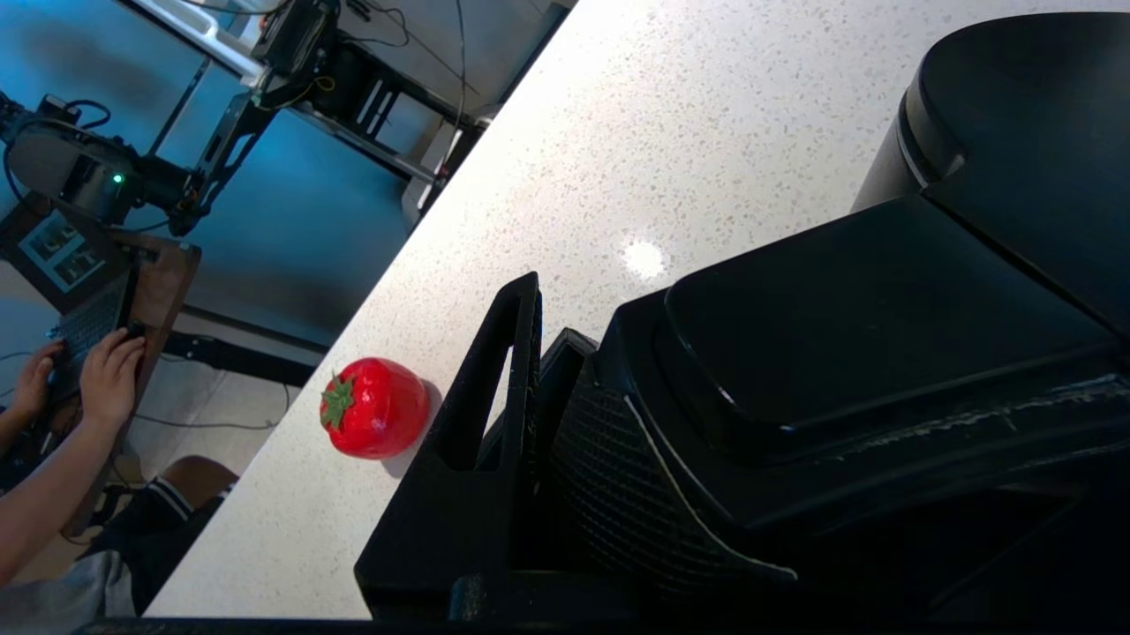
Q1. Estimate the red tomato's real width, not how big it looks in the image. Give it in centimetres. Round it. Number only.
A1. 8

